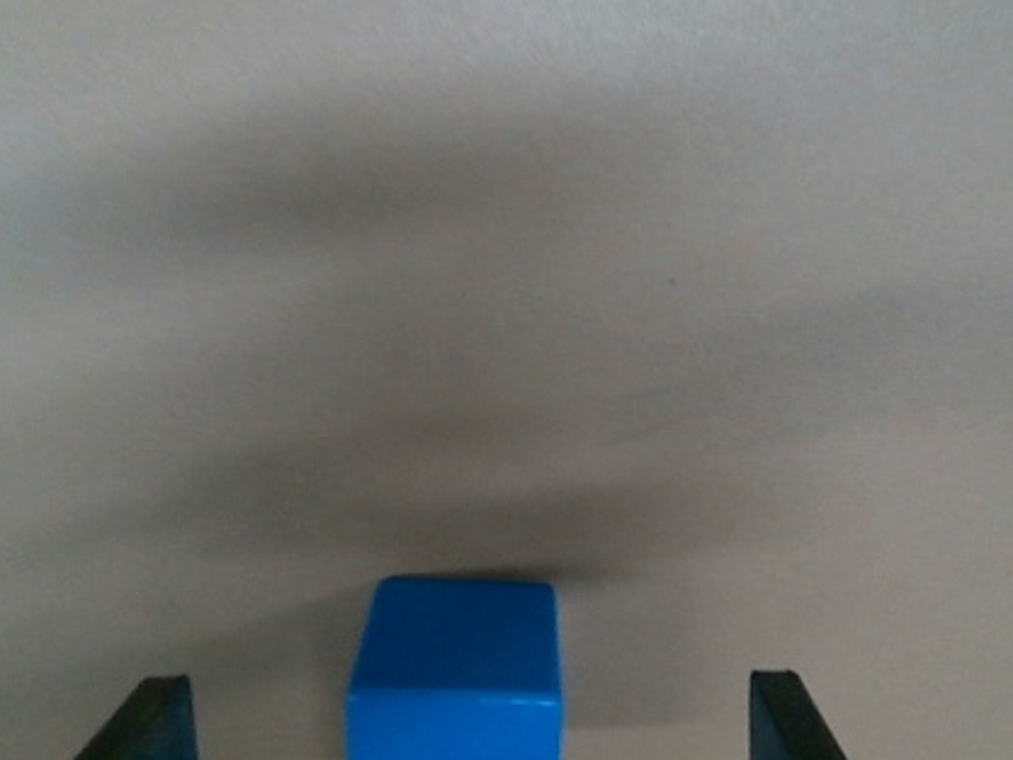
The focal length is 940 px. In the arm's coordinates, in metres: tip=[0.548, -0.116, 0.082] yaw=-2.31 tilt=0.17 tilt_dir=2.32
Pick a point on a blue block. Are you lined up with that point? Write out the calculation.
Blue block: at (455, 749)
Where the gripper would land: (492, 475)
Gap right in the picture ≈ -0.007 m
Gap up in the picture ≈ -0.047 m
Picture right, in the arm's axes = (cos(yaw), sin(yaw)) = (cos(-2.31), sin(-2.31)) = (-0.674, -0.739)
Picture up, in the arm's axes = (-sin(yaw), cos(yaw)) = (0.739, -0.674)
Move = gap right × picture right + gap up × picture up = -0.007 × (-0.674, -0.739) + (-0.047) × (0.739, -0.674) = (-0.030, 0.037) m
Target = tip + move = (0.548, -0.116) + (-0.030, 0.037) = (0.518, -0.079) m
Length of the move = √((-0.030)² + 0.037²) = 0.048 m
Lined up (within 0.02 m)? 0.048 ≥ 0.02, so no
